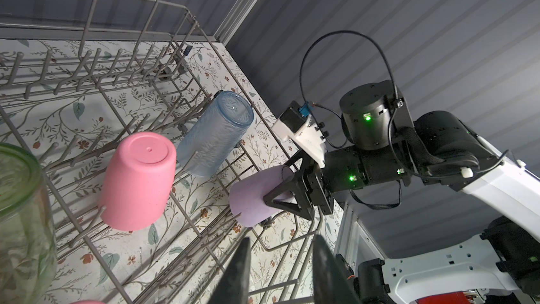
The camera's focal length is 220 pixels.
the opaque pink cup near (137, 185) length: 11.9cm.
